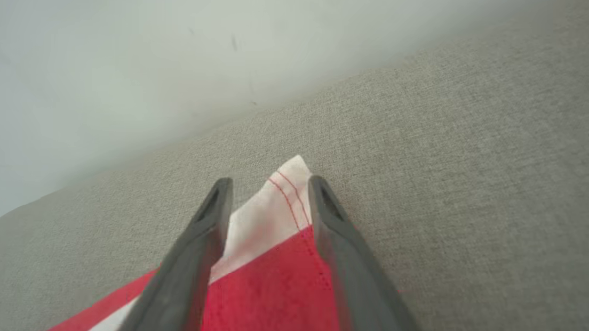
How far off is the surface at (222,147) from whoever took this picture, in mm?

approx. 215 mm

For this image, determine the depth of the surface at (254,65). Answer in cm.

approx. 32.7 cm

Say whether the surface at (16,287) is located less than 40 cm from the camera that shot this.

yes

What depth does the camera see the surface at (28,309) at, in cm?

approx. 20.6 cm

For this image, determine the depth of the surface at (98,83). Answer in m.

approx. 0.338 m

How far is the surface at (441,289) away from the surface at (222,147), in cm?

approx. 17.6 cm

